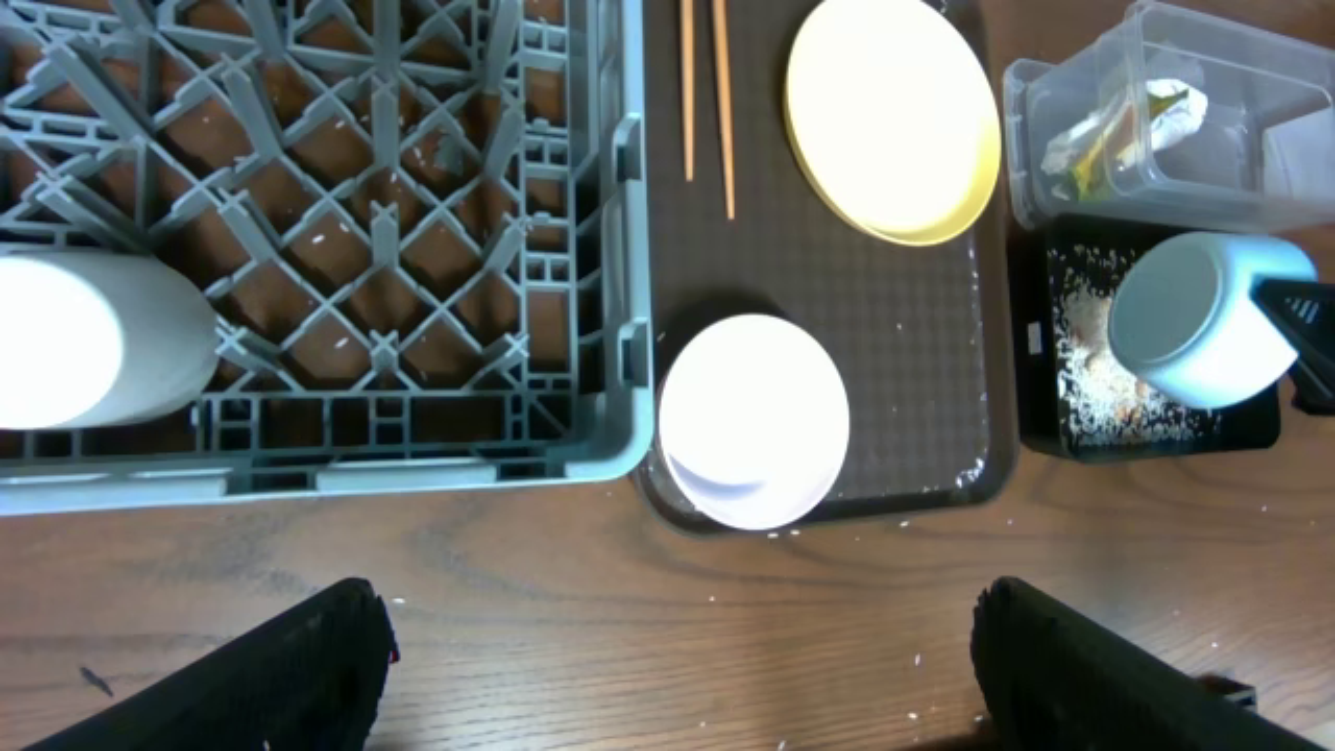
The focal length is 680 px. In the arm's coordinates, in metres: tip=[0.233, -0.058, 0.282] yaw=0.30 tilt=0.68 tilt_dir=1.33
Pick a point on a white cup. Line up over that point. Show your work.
White cup: at (109, 332)
Going straight down, the gripper lands at: (458, 495)
Gap right in the image: about -0.126 m
Gap up in the image: about 0.062 m
Image right, in the arm's axes = (cos(yaw), sin(yaw)) = (cos(0.30), sin(0.30)) = (0.955, 0.296)
Image up, in the arm's axes = (-sin(yaw), cos(yaw)) = (-0.296, 0.955)
Move = gap right * image right + gap up * image up = -0.126 * (0.955, 0.296) + 0.062 * (-0.296, 0.955) = (-0.139, 0.022) m
New position = tip + move = (0.233, -0.058) + (-0.139, 0.022) = (0.094, -0.036) m
Length of the move = sqrt((-0.139)^2 + 0.022^2) = 0.141 m
Already lined up (within 0.02 m)? 0.141 >= 0.02, so no
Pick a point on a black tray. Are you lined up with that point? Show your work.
Black tray: at (902, 305)
Going straight down, the gripper lands at: (458, 495)
Gap right in the image: about 0.295 m
Gap up in the image: about 0.129 m
Image right, in the arm's axes = (cos(yaw), sin(yaw)) = (cos(0.30), sin(0.30)) = (0.955, 0.296)
Image up, in the arm's axes = (-sin(yaw), cos(yaw)) = (-0.296, 0.955)
Move = gap right * image right + gap up * image up = 0.295 * (0.955, 0.296) + 0.129 * (-0.296, 0.955) = (0.244, 0.211) m
New position = tip + move = (0.233, -0.058) + (0.244, 0.211) = (0.477, 0.153) m
Length of the move = sqrt(0.244^2 + 0.211^2) = 0.323 m
Lined up (within 0.02 m)? 0.323 >= 0.02, so no
